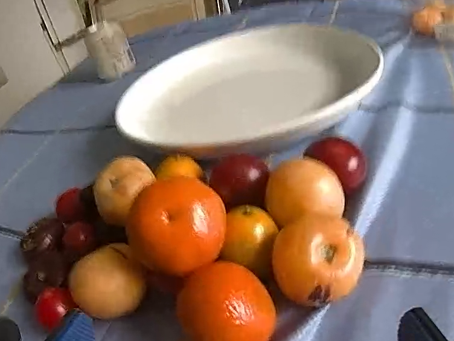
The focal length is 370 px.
Prompt: Is the spotted yellow-orange apple less wide than 0.09 meters? Answer in JSON.
Response: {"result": true}

Prompt: Which way, left or right, should the pebbled round orange at (227,310) be dragged across the image to reach the spotted yellow-orange apple? Answer in JSON.
Response: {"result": "right"}

